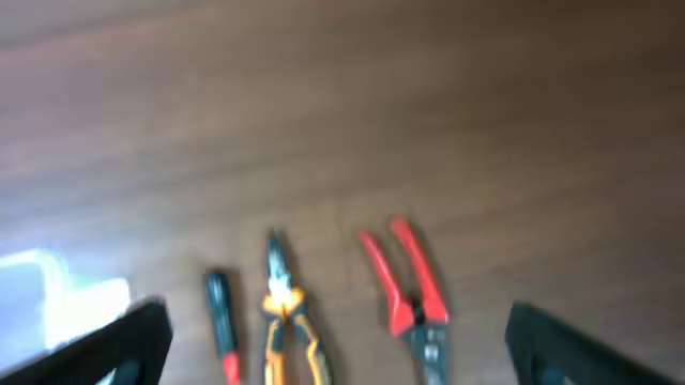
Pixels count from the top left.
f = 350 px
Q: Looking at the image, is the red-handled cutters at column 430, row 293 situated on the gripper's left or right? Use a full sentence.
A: To reach the red-handled cutters at column 430, row 293, the hand has to go right.
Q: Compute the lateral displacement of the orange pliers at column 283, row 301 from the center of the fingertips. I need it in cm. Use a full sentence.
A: Measured sideways from the fingers, the position of the orange pliers at column 283, row 301 is 5.0 cm to the left.
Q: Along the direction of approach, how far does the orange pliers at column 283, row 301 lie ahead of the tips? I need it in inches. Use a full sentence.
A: Looking down the gripper's axis, the fingertips are behind the orange pliers at column 283, row 301 by 6.5 in.
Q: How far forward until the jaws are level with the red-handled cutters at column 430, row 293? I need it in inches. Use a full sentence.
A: The axial distance from the jaws to the red-handled cutters at column 430, row 293 is 6.7 in.
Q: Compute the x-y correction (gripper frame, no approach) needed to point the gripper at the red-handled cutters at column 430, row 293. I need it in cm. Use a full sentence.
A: To center the red-handled cutters at column 430, row 293 on the tool axis, the gripper moves 8.0 cm to the right and 13.8 cm down.
